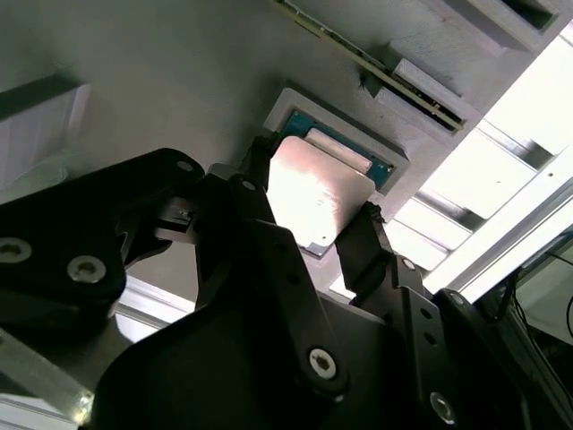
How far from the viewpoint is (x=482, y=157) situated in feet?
0.512

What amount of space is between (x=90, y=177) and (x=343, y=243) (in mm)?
100

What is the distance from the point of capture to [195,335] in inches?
2.55

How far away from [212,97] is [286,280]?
9.3 cm

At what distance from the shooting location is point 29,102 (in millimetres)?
117

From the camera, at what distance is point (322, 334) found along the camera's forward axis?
6.8cm

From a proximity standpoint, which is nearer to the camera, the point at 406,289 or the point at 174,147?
the point at 406,289

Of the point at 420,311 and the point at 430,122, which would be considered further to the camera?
the point at 430,122

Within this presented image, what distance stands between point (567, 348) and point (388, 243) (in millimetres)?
1664

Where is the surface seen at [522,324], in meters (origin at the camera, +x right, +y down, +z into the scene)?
(0.668, 0.314, 0.988)

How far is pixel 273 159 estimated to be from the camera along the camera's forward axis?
0.441 ft

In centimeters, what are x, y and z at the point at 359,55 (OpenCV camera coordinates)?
(2.4, -5.0, 11.2)

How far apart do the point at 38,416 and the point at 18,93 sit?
0.302 metres

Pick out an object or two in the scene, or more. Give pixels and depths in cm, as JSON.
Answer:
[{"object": "cpu", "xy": [322, 184], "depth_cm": 14.0}]

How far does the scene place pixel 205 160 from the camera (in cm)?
15.6

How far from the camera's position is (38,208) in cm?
7.0

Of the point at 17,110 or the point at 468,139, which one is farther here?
the point at 468,139

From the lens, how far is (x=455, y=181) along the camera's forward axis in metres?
0.163
